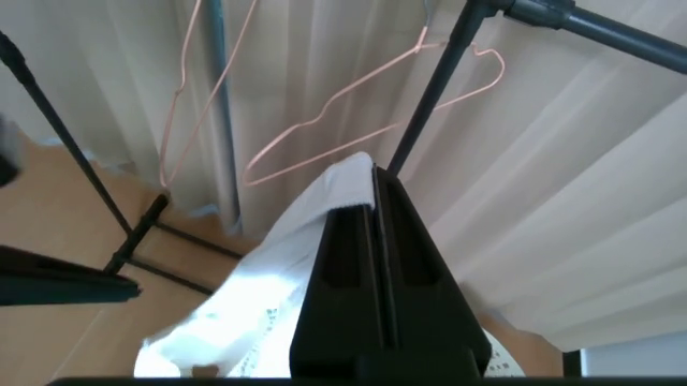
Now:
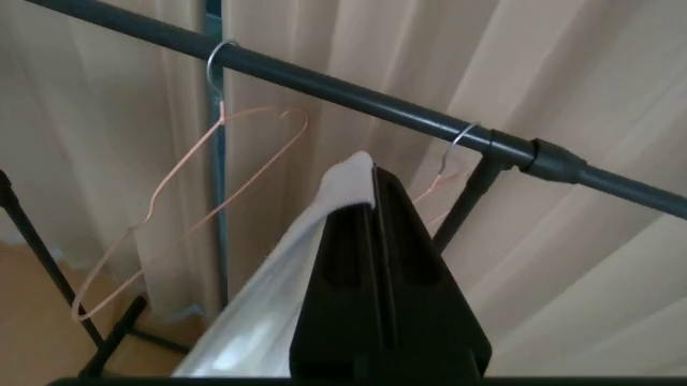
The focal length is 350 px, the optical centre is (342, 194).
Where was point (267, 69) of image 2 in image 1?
out of view
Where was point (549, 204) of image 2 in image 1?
[555, 96]
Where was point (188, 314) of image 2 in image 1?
[206, 212]
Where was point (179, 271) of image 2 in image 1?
[197, 170]
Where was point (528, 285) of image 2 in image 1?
[527, 189]
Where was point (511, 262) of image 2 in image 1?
[512, 162]
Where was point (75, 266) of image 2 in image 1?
[104, 164]
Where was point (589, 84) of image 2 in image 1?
out of view
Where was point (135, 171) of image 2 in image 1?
[147, 58]
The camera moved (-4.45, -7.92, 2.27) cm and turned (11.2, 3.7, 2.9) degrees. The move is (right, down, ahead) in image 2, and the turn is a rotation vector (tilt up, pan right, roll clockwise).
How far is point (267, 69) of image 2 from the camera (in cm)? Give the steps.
In image 1: out of view, so can't triangulate
Depth ≈ 30.5 cm
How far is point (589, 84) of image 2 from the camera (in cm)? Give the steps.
In image 1: out of view, so can't triangulate
Depth ≈ 44.5 cm
